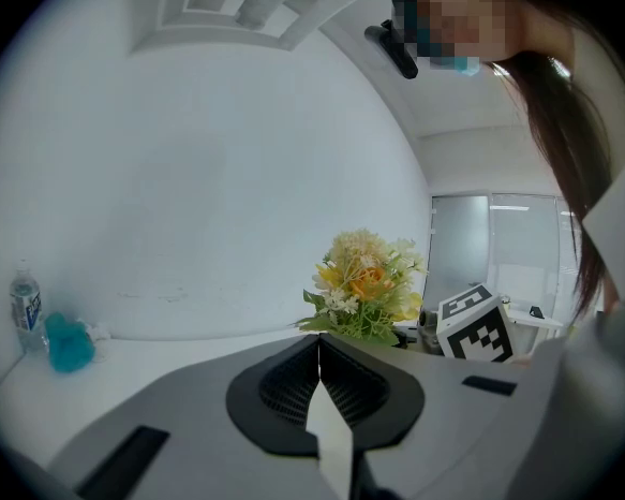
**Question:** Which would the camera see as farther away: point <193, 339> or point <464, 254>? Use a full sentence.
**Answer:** As for point <193, 339> and point <464, 254>, the farther away is point <464, 254>.

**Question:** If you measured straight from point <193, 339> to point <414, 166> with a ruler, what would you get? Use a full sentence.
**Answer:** The Euclidean distance from point <193, 339> to point <414, 166> measures 2.23 m.

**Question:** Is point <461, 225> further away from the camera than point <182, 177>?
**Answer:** yes

